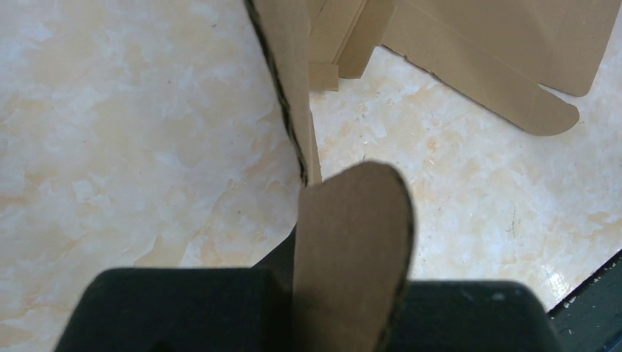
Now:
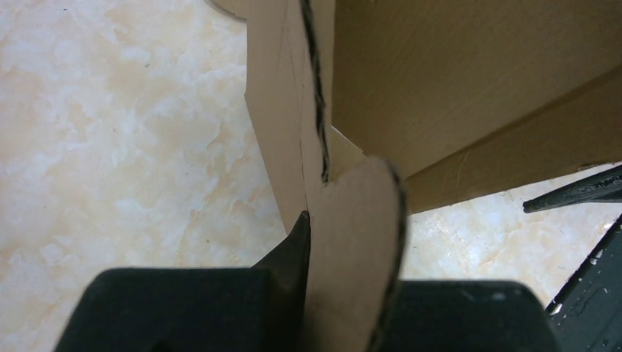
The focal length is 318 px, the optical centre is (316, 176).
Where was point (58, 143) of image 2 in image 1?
[109, 80]
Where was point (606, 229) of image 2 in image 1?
[585, 281]
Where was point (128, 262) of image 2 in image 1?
[158, 215]
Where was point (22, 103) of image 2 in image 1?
[80, 30]
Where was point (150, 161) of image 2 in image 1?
[199, 122]
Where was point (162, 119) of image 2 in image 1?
[218, 83]
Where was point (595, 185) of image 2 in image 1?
moved
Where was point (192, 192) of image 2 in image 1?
[233, 162]
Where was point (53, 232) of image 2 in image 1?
[89, 169]
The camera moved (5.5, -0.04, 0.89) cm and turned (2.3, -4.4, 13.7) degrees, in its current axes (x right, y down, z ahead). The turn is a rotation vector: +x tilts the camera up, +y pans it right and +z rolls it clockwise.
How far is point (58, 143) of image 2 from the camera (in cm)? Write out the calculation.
Match in image 1: (109, 80)
Lens distortion: small
With the camera's turn undone = (109, 80) rotated by (-2.3, 4.4, -13.7) degrees = (129, 144)
Shift in x = 129 - 58 = 71 px
Pixels from centre = 129 - 316 = -187 px
Depth = (focal length × move right - pixels from centre × move ahead) / shift = (318 × 5.5 - (-187) × 0.89) / 71 = (1749 - (-166.43)) / 71 = 1915.43 / 71 = 27.0 cm
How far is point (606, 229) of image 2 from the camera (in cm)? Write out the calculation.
Match in image 1: (585, 281)
Lens distortion: small
With the camera's turn undone = (585, 281) rotated by (-2.3, 4.4, -13.7) degrees = (654, 228)
Shift in x = 654 - 606 = 48 px
Pixels from centre = 654 - 316 = 338 px
Depth = (focal length × move right - pixels from centre × move ahead) / shift = (318 × 5.5 - 338 × 0.89) / 48 = (1749 - 300.82) / 48 = 1448.18 / 48 = 30.2 cm
